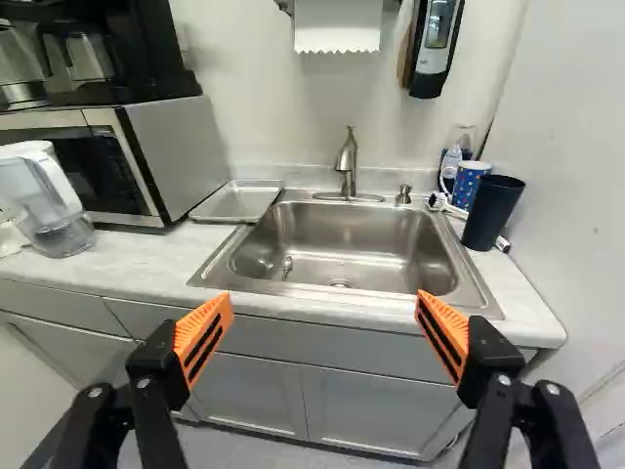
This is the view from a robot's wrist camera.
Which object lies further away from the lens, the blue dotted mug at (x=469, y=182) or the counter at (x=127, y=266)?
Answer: blue dotted mug
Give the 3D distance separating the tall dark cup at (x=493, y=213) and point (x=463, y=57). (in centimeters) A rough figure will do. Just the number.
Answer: 49
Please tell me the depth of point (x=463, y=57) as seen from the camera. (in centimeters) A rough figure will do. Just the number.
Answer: 65
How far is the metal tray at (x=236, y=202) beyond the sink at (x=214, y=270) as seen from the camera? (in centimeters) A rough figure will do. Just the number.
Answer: 28
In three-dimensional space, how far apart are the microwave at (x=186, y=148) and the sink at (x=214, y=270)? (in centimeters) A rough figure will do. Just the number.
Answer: 40
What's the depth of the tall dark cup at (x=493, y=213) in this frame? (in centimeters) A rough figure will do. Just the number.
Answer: 51
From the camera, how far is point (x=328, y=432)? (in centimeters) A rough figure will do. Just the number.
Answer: 79
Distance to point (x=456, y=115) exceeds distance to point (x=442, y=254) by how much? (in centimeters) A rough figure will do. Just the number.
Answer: 14
